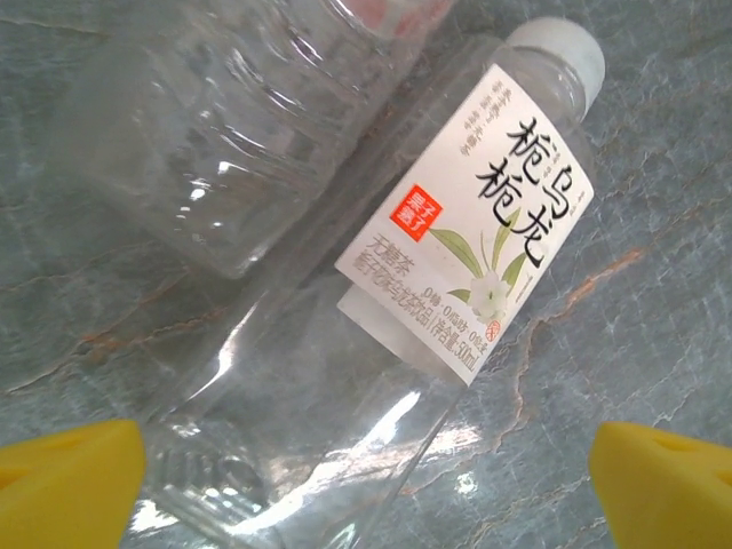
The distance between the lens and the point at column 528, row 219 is 13.7 centimetres.
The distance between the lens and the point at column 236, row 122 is 13.3 centimetres.
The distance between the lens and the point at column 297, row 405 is 16.0 centimetres.
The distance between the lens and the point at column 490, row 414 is 18.8 centimetres.
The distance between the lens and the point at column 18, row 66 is 13.3 centimetres.
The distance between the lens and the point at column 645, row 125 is 22.1 centimetres.
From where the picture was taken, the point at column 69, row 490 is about 7.2 centimetres away.
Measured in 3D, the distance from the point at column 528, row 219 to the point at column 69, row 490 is 12.9 centimetres.
